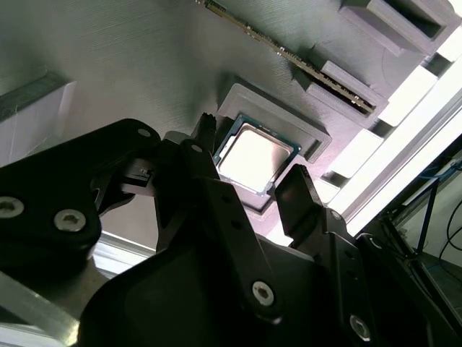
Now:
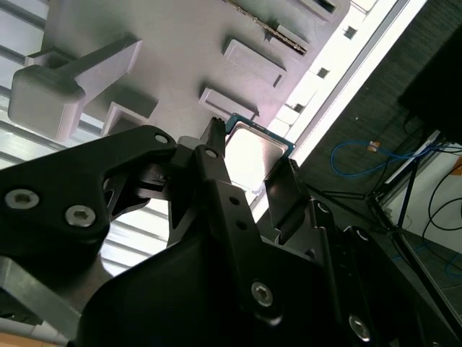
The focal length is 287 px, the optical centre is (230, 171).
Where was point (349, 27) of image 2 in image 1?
[438, 56]
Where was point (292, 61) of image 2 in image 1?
[338, 114]
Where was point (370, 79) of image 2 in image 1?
hidden
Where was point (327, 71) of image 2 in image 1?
[391, 128]
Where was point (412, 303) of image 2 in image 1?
on the gripper
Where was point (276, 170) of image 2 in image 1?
moved
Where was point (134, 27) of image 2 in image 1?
[58, 59]
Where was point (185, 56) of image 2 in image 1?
[153, 106]
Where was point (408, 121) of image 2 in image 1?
hidden
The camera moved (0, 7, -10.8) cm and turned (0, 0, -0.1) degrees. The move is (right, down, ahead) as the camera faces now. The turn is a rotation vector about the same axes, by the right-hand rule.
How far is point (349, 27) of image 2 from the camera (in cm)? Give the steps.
In image 1: (438, 56)
Lens distortion: small
With the camera's turn undone = (438, 56) rotated by (0, 0, 0.1) degrees = (438, 56)
Shift in x = 438 - 349 = 89 px
Pixels from centre = 438 - 230 = 208 px
Depth = (focal length * move right - pixels from centre * move ahead) / shift = (287 * 0 - 208 * (-10.8)) / 89 = (0 - (-2246.4)) / 89 = 2246.4 / 89 = 25.2 cm
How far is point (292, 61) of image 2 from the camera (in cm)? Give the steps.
In image 1: (338, 114)
Lens distortion: small
With the camera's turn undone = (338, 114) rotated by (0, 0, 0.1) degrees = (338, 114)
Shift in y = 114 - 61 = 53 px
Pixels from centre = 114 - 171 = -57 px
Depth = (focal length * move down - pixels from centre * move ahead) / shift = (287 * 7 - (-57) * (-10.8)) / 53 = (2009 - 615.6) / 53 = 1393.4 / 53 = 26.3 cm
